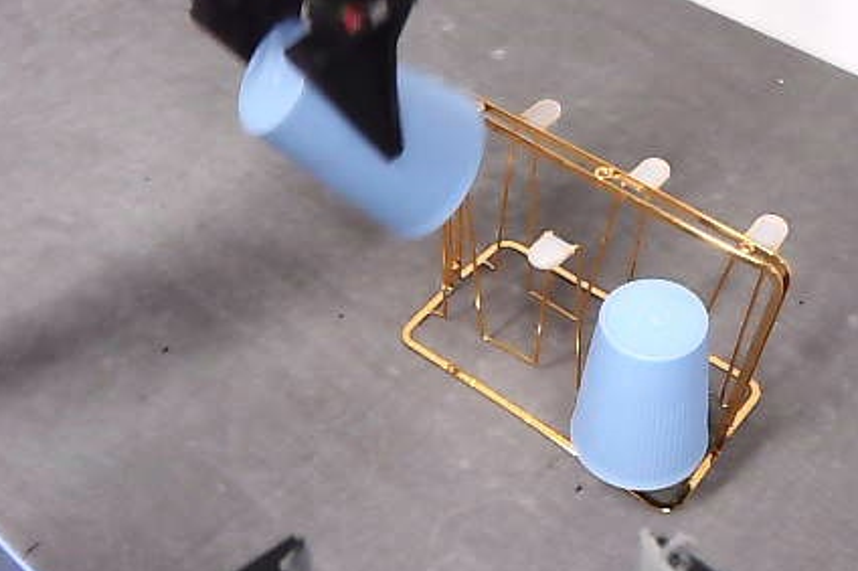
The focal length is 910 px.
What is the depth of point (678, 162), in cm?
75.6
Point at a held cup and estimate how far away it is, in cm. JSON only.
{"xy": [415, 175], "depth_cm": 47.4}
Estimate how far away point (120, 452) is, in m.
0.577
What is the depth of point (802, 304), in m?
0.667
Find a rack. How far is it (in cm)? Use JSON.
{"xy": [476, 357], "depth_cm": 63.2}
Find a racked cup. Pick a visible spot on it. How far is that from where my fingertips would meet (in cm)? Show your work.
Where the fingertips would meet: at (490, 560), depth ≈ 13.4 cm
Racked cup: at (642, 389), depth ≈ 46.4 cm
Ahead = object depth - fingertip depth = 46.4 - 13.4 = 33.0 cm
Right of the fingertips ≈ 7.7 cm
Down from the fingertips ≈ -2.3 cm
Straight-line distance = √(ahead² + right² + down²) = √(33.0² + 7.7² + (-2.3)²) = 34.0 cm
